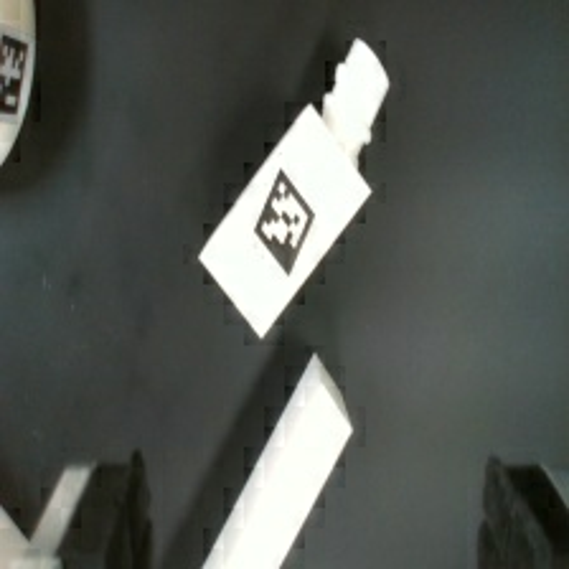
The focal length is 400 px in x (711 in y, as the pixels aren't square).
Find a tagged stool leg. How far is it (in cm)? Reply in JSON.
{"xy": [285, 224], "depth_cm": 17.8}
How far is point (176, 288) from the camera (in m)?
0.214
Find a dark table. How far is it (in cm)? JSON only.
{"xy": [115, 356], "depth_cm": 21.6}
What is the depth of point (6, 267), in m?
0.208
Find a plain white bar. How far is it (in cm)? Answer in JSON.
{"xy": [285, 458], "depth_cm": 19.6}
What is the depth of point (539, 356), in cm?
23.1
